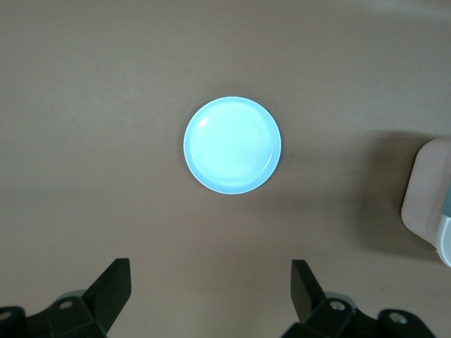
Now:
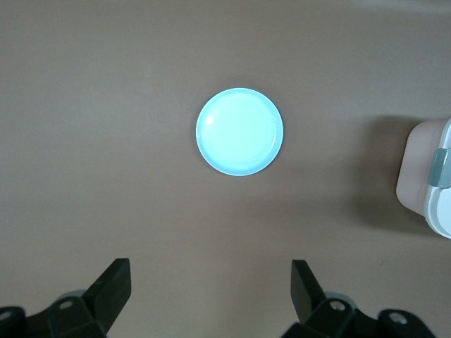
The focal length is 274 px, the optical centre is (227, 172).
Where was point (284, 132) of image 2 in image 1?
[282, 146]
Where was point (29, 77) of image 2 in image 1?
out of view
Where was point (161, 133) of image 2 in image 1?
[145, 144]
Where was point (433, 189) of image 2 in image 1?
[447, 219]
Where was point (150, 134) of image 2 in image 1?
[132, 145]
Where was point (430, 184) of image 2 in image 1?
[444, 213]
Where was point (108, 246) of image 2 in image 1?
[85, 267]
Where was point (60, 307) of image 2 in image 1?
on the gripper
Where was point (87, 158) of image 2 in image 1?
[61, 170]
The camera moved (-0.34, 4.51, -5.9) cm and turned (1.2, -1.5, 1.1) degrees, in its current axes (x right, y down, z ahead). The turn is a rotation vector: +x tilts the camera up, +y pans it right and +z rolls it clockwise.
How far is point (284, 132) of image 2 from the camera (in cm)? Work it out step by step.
Match in image 1: (282, 146)
Lens distortion: small
Corrected for the turn = (282, 146) rotated by (-1.2, 1.5, -1.1) degrees = (289, 151)
Disparity in y = 151 - 132 = 19 px
Pixels from centre = 151 - 172 = -21 px
Depth = (focal length * move down - pixels from centre * move ahead) / disparity = (274 * 4.51 - (-21) * (-5.9)) / 19 = (1235.74 - 123.9) / 19 = 1111.84 / 19 = 58.5 cm
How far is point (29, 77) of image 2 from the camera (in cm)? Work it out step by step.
Match in image 1: out of view, so can't triangulate
Estimated depth ≈ 58.6 cm
